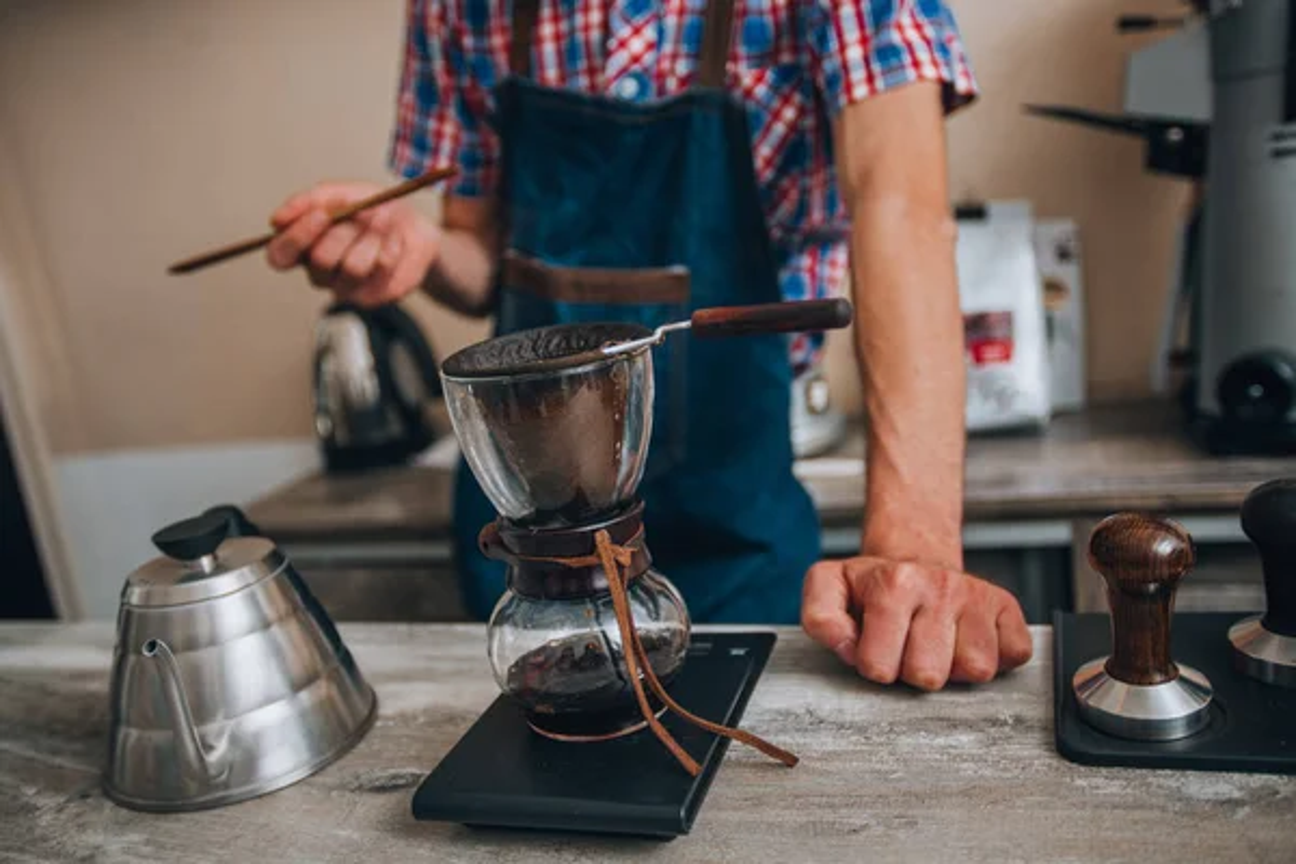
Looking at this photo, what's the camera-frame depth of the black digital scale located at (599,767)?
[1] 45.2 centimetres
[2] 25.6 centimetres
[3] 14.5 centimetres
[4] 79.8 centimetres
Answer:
[4] 79.8 centimetres
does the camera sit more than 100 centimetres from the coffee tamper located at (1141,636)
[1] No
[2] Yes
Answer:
[1] No
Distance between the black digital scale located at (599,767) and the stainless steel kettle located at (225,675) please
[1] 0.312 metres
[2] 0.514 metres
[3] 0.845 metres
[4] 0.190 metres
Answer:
[4] 0.190 metres
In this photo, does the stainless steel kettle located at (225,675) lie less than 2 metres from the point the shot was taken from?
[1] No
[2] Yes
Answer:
[2] Yes
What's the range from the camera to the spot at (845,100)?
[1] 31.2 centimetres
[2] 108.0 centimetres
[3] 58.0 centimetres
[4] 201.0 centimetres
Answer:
[2] 108.0 centimetres
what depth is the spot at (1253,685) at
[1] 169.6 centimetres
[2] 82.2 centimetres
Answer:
[2] 82.2 centimetres
